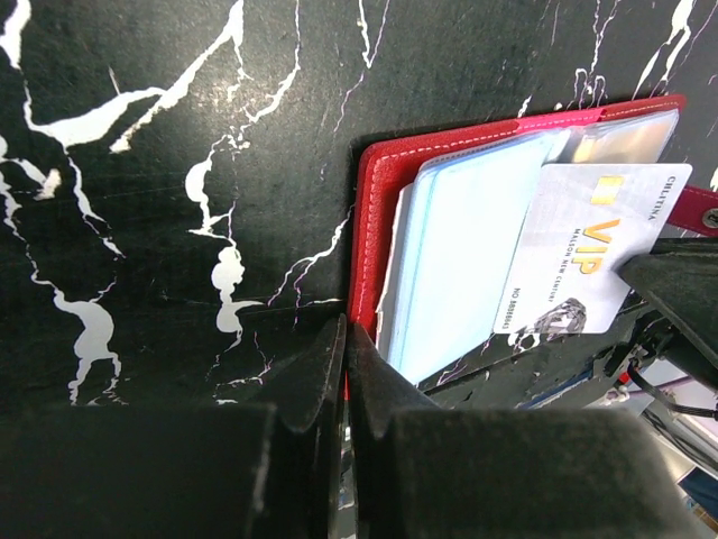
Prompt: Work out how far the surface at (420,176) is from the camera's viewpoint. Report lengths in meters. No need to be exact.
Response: around 0.11m

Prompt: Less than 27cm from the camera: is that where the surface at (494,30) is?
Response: yes

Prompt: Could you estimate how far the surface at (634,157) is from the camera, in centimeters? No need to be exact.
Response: around 17cm

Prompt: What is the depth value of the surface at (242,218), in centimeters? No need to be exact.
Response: around 11cm

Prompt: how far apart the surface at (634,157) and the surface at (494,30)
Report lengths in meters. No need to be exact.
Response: around 0.10m

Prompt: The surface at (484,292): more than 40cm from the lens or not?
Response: no

